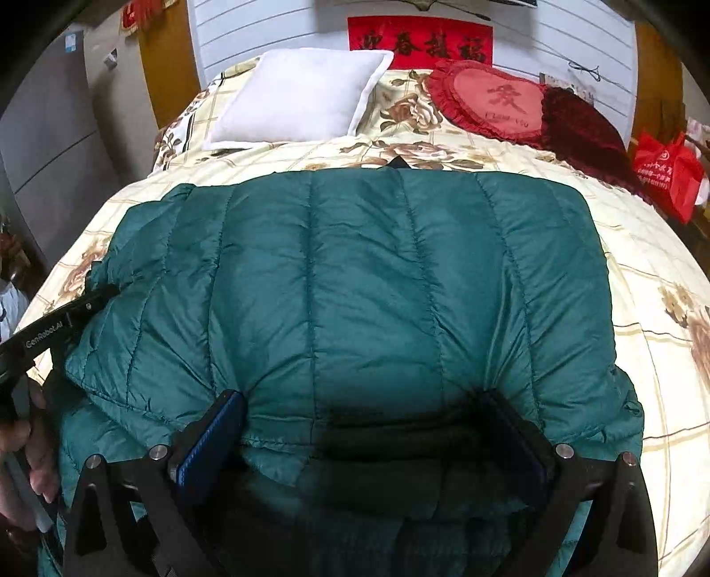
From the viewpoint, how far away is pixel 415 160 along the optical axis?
0.380 metres

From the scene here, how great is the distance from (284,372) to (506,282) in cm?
10.9

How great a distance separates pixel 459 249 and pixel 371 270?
4.6 centimetres

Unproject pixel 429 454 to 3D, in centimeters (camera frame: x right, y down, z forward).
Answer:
(2.8, 5.4, 9.3)

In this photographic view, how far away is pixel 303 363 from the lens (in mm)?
108

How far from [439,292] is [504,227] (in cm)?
6.1

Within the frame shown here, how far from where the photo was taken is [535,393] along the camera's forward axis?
0.098 meters

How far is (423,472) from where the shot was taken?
0.088 metres

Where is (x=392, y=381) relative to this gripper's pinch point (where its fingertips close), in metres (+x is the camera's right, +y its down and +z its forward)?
(0.013, -0.010, -0.025)

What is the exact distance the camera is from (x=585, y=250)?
123mm

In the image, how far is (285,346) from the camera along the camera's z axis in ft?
0.363

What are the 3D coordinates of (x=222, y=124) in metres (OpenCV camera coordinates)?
(-0.350, -0.494, 0.527)

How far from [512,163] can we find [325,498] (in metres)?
0.537

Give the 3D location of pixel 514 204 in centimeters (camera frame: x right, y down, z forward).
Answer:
(9.7, -6.8, 13.9)

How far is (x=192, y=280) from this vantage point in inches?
5.20

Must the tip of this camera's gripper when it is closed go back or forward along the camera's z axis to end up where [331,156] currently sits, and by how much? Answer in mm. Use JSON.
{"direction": "forward", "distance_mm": 287}

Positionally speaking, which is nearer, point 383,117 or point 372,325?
point 372,325

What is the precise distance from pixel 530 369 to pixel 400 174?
0.137 meters

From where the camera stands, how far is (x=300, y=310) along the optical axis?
0.378ft

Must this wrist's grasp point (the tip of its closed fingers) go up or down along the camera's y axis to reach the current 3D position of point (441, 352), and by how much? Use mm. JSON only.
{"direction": "up", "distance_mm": 21}

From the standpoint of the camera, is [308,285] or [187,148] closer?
[308,285]

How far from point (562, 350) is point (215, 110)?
977mm

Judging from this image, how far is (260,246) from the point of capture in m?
0.133

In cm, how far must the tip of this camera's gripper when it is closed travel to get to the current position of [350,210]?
9.3

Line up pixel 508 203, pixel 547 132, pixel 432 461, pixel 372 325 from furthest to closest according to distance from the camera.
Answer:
pixel 547 132 → pixel 508 203 → pixel 372 325 → pixel 432 461

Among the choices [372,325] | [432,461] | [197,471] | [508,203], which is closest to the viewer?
[197,471]

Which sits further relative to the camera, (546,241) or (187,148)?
(187,148)
